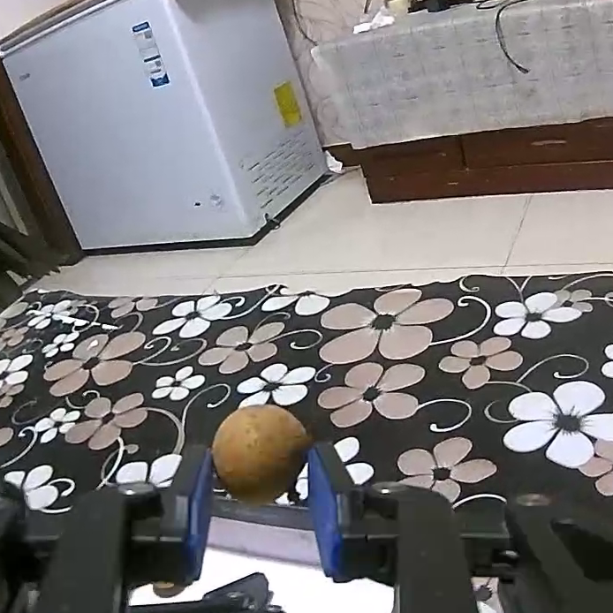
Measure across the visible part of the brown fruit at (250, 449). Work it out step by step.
Real size ~ 1.9 cm
Endpoints: (216, 432), (298, 473)
Size in the image = sqrt((298 - 216)**2 + (473 - 432)**2) = 92 px
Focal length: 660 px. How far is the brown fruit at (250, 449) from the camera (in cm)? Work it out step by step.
Distance = focal length * real size / size in the image = 660 * 1.9 / 92 = 13.6 cm
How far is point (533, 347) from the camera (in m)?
0.40
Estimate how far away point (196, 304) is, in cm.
63.3
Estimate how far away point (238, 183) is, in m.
1.94
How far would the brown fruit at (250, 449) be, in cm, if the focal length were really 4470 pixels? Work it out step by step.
Distance = focal length * real size / size in the image = 4470 * 1.9 / 92 = 92.3 cm
